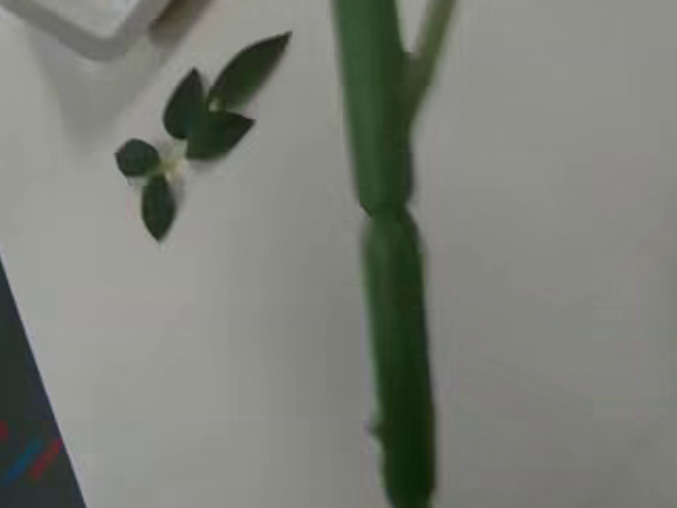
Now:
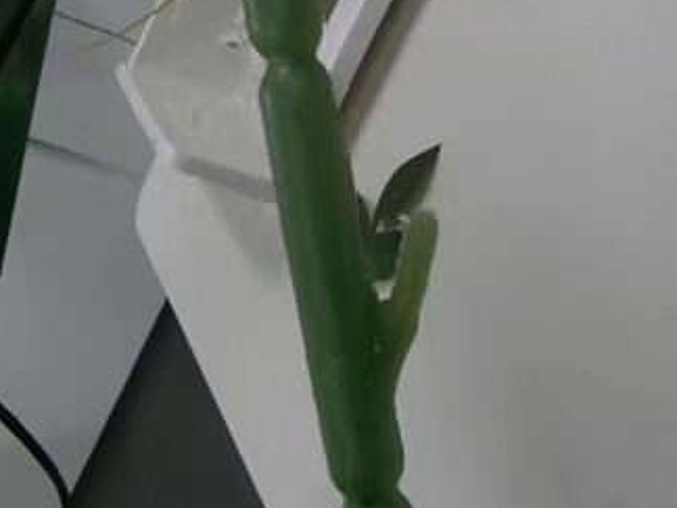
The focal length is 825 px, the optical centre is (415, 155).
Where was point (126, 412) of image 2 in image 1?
out of view
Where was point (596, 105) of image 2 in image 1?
[458, 21]
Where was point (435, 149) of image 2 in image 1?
[284, 37]
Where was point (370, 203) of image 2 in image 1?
[206, 81]
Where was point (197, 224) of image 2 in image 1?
[8, 73]
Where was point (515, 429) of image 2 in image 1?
[318, 325]
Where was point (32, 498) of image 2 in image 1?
out of view
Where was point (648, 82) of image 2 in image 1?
[514, 7]
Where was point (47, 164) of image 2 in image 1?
out of view
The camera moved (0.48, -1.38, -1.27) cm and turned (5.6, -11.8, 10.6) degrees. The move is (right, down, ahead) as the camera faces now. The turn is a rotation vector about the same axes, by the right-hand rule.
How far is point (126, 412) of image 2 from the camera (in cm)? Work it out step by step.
Match in image 1: out of view, so can't triangulate
Depth by eye ≈ 292.6 cm
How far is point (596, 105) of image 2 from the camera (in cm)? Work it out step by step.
Match in image 1: (458, 21)
Lens distortion: small
Corrected for the turn = (458, 21) rotated by (-5.6, 11.8, -10.6) degrees = (612, 78)
Shift in y = 78 - 105 = -27 px
Pixels from centre = 78 - 155 = -77 px
Depth = (focal length · move down - pixels from centre · move ahead) / shift = (825 · (-1.38) - (-77) · (-1.27)) / (-27) = (-1138.5 - 97.79) / (-27) = -1236.29 / (-27) = 45.8 cm
